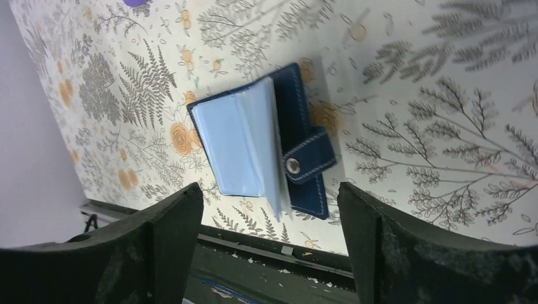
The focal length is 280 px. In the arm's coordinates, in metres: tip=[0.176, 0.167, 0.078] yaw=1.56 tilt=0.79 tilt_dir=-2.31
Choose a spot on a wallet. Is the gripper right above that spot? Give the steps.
Wallet: at (269, 151)
Spot straight below the gripper: (295, 172)
Offset right in the picture ≈ -0.020 m
Offset up in the picture ≈ 0.010 m
Picture right, in the arm's axes = (cos(yaw), sin(yaw)) = (cos(1.56), sin(1.56)) = (0.011, 1.000)
Picture up, in the arm's axes = (-sin(yaw), cos(yaw)) = (-1.000, 0.011)
Move = offset right * picture right + offset up * picture up = -0.020 * (0.011, 1.000) + 0.010 * (-1.000, 0.011) = (-0.010, -0.020) m
Goal = tip + move = (0.176, 0.167) + (-0.010, -0.020) = (0.166, 0.147) m
Distance to move = sqrt((-0.010)^2 + (-0.020)^2) = 0.022 m
Lined up (within 0.02 m)? 0.022 >= 0.02, so no
